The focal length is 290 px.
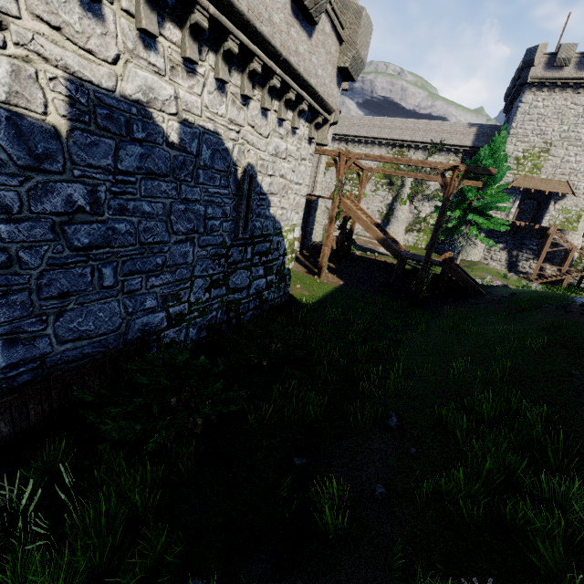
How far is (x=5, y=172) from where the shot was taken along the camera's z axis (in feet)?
13.5

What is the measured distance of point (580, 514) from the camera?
4.17 metres

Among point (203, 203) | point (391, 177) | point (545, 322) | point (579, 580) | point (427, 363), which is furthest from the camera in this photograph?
point (391, 177)

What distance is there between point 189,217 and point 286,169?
5.05 meters

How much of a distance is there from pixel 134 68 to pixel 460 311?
16146 millimetres

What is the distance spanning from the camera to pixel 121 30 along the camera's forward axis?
4875 mm

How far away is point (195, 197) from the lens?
737cm

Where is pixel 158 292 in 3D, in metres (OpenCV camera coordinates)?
(-3.29, 0.01, 7.20)

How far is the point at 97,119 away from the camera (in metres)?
4.94

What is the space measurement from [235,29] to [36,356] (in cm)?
775

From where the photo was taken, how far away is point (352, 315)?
46.3 ft

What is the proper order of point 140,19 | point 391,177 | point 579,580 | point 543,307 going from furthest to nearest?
point 391,177, point 543,307, point 140,19, point 579,580

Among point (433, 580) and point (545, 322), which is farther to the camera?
point (545, 322)

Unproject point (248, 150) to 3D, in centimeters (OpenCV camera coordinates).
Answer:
(-128, -420, 864)

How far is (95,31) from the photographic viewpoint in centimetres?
456

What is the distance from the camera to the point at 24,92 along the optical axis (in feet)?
13.3

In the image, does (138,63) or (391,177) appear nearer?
(138,63)

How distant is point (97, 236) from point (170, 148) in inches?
96.6

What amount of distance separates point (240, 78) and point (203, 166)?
255cm

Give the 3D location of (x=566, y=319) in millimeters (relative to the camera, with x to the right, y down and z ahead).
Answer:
(9743, 989, 10375)

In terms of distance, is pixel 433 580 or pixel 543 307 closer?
pixel 433 580

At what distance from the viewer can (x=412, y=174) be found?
21141mm

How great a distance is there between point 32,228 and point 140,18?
13.0ft
